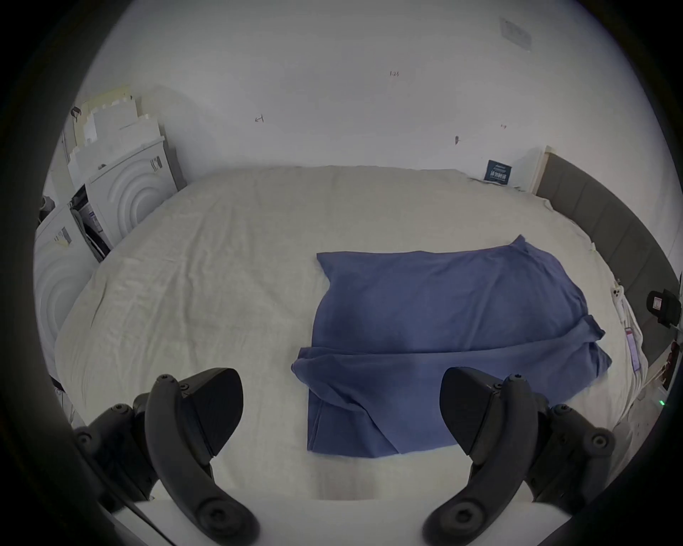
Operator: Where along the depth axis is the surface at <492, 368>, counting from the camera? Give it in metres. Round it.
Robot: 0.22 metres.
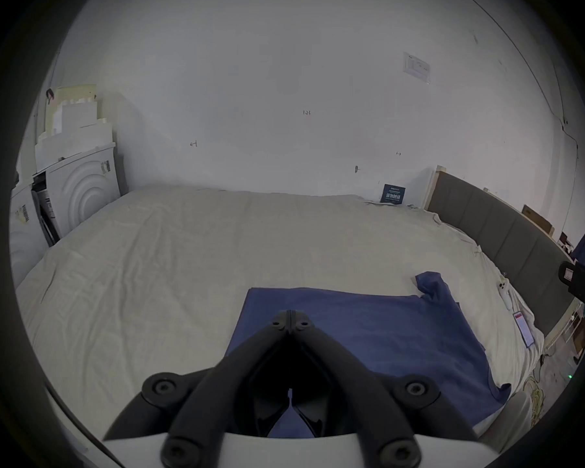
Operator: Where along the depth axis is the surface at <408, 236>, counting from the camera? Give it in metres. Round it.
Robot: 0.68 metres.
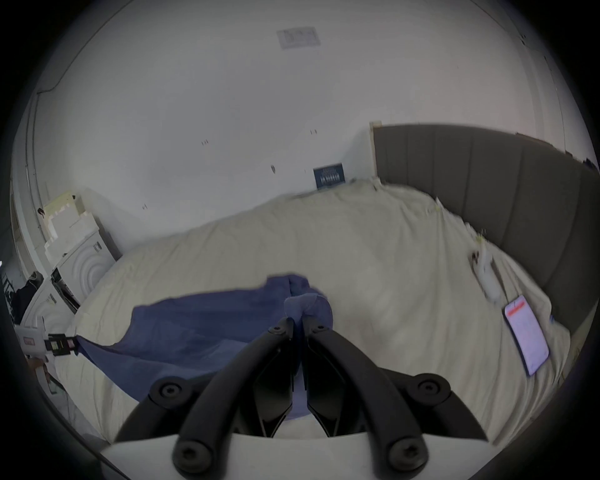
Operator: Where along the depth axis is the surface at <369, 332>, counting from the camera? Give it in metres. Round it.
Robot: 0.26 metres.
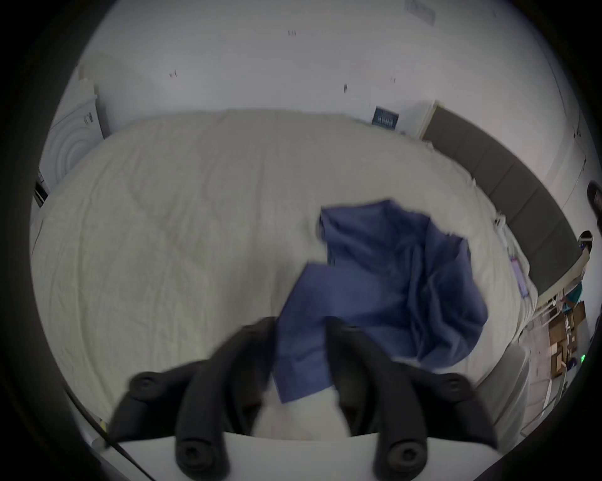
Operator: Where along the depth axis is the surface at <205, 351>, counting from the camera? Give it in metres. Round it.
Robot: 0.14 metres.
